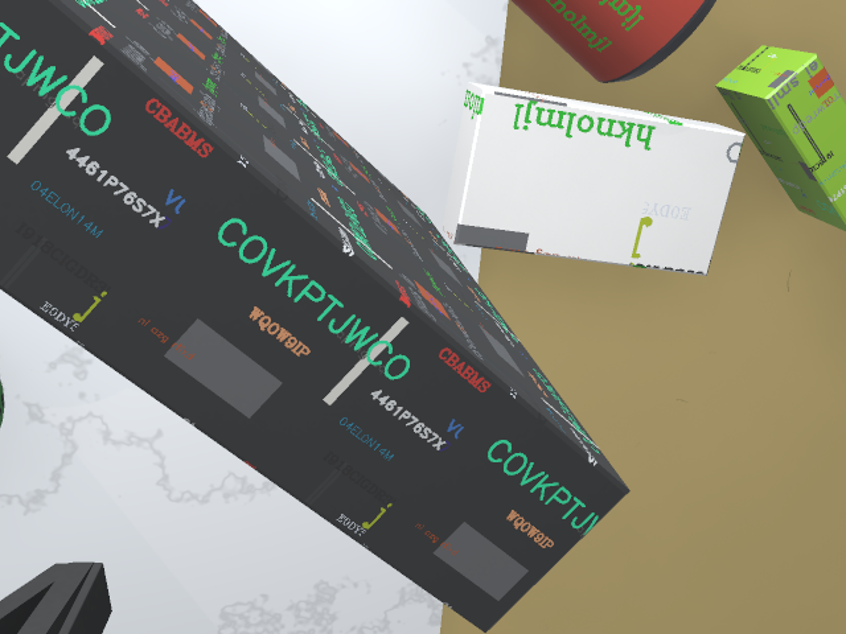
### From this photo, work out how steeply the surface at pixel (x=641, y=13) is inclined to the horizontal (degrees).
19 degrees

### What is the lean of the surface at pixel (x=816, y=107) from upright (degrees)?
90 degrees

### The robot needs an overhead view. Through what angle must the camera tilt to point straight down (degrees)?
22 degrees

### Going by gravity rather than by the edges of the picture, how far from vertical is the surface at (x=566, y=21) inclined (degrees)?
31 degrees

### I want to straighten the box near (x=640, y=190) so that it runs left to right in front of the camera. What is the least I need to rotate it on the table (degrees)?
10 degrees

